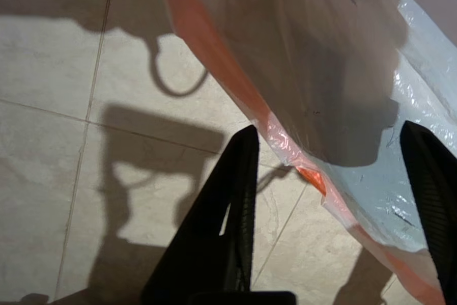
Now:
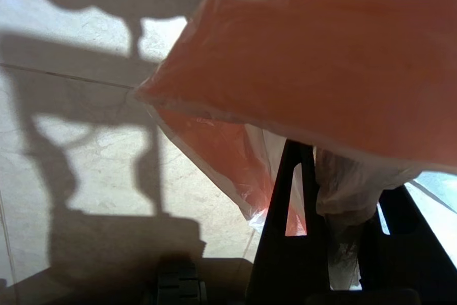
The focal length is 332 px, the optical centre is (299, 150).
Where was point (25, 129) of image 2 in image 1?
[105, 171]
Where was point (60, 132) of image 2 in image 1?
[129, 175]
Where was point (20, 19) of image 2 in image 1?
[126, 97]
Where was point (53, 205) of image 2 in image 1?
[106, 233]
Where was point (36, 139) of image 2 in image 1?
[110, 180]
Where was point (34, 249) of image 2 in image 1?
[81, 270]
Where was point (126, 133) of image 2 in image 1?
[177, 179]
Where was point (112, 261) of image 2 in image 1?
[138, 287]
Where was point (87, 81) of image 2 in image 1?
[159, 140]
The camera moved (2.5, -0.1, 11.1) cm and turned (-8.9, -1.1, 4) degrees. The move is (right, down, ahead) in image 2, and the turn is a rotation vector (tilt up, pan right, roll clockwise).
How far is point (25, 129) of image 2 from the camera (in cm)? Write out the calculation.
In image 1: (105, 171)
Lens distortion: small
With the camera's turn undone = (105, 171) rotated by (8.9, 1.1, -4) degrees = (114, 133)
Parallax in x = 114 - 25 = 89 px
Pixels from centre = 114 - 299 = -185 px
Depth = (focal length * move right - pixels from centre * move ahead) / parallax = (332 * 2.5 - (-185) * 11.1) / 89 = (830 - (-2053.5)) / 89 = 2883.5 / 89 = 32.4 cm
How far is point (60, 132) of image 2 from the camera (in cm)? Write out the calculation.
In image 1: (129, 175)
Lens distortion: small
With the camera's turn undone = (129, 175) rotated by (8.9, 1.1, -4) degrees = (138, 135)
Parallax in x = 138 - 60 = 78 px
Pixels from centre = 138 - 299 = -161 px
Depth = (focal length * move right - pixels from centre * move ahead) / parallax = (332 * 2.5 - (-161) * 11.1) / 78 = (830 - (-1787.1)) / 78 = 2617.1 / 78 = 33.6 cm
